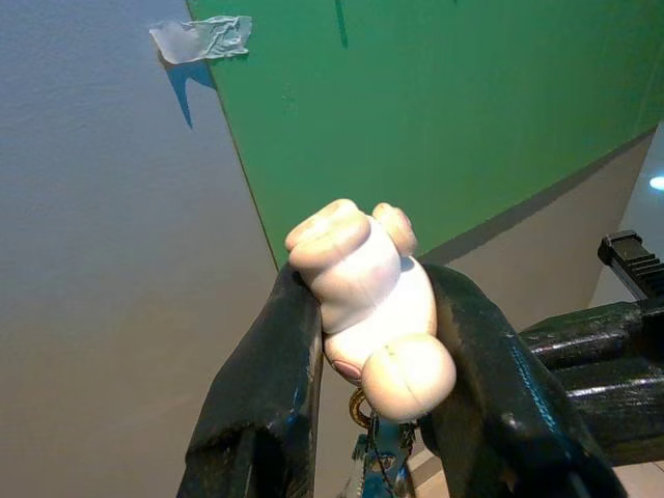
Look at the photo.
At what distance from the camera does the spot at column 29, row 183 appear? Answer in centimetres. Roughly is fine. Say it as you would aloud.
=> twenty-five centimetres
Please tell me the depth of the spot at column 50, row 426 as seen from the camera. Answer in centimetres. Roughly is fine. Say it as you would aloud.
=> thirty-six centimetres
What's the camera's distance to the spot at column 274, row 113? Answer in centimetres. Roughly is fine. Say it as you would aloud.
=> thirty centimetres
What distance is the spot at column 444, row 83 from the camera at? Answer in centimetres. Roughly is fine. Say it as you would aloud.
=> thirty-seven centimetres
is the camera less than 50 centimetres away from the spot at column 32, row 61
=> yes
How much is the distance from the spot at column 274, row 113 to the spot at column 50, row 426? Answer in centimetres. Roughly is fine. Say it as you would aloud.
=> thirty-two centimetres
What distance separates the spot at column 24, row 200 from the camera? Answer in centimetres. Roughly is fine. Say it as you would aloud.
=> twenty-six centimetres
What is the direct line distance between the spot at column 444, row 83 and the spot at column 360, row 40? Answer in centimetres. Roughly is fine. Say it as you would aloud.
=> ten centimetres
